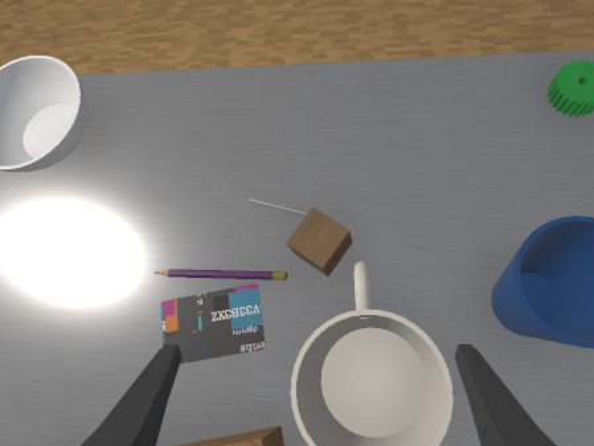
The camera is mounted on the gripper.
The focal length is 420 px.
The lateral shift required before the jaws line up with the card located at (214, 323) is 8cm to the left.
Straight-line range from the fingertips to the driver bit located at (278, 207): 24cm.
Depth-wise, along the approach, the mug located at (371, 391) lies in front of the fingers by 10cm.
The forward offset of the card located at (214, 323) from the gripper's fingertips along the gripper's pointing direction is 15cm.
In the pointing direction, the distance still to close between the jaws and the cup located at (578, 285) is 12cm.
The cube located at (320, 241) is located 18cm from the end effector's fingertips.
